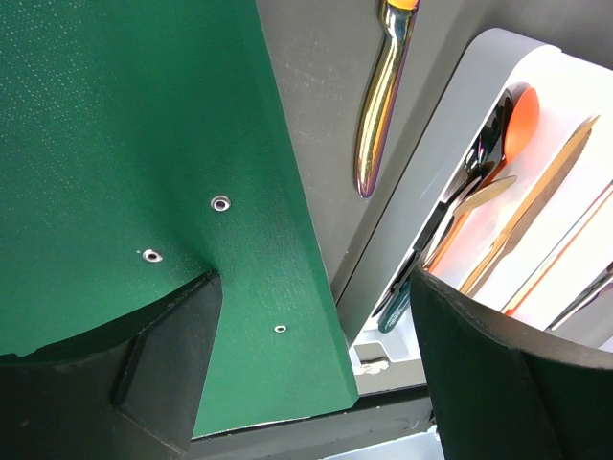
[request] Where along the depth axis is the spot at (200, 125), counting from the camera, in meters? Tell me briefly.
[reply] Roughly 0.108 m.
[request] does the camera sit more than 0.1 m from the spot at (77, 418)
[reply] No
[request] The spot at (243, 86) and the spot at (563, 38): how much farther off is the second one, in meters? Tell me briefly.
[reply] Roughly 0.119 m farther from the camera.
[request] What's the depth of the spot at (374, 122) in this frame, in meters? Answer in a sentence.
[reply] It's about 0.208 m away.
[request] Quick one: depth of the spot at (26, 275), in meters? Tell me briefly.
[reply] About 0.128 m.
